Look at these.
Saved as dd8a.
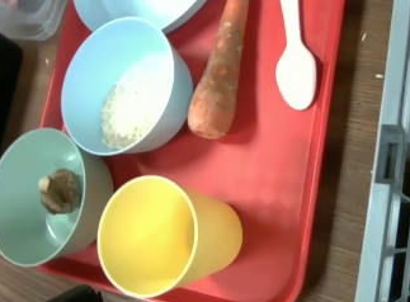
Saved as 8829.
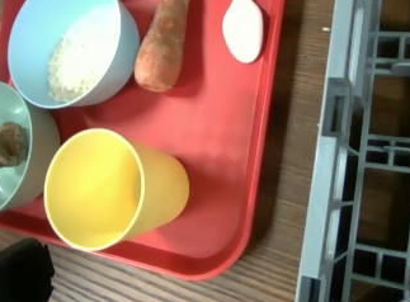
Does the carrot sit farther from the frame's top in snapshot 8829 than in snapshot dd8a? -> No.
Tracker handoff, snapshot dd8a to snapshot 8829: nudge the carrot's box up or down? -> Up.
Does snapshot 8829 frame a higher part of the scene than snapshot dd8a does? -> No.
